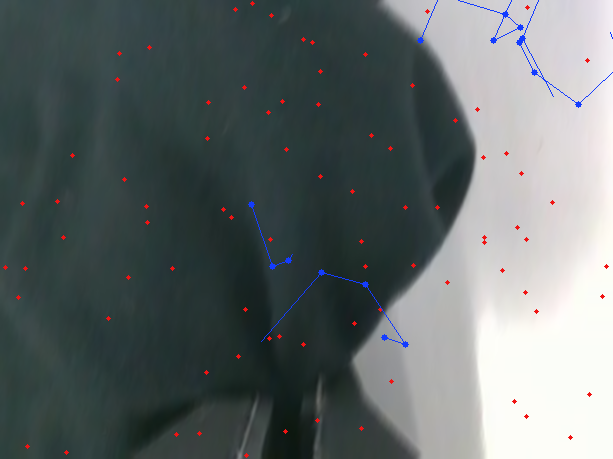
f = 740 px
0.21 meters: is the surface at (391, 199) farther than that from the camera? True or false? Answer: False
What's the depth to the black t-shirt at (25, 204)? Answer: 0.175 meters
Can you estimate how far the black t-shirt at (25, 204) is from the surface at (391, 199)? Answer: 0.090 meters
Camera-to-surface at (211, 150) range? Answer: 0.149 meters
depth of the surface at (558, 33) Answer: 0.155 meters
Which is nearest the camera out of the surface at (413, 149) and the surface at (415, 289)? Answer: The surface at (413, 149)
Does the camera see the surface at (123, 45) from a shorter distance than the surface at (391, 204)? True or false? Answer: False
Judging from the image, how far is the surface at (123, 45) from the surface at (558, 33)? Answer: 0.093 meters
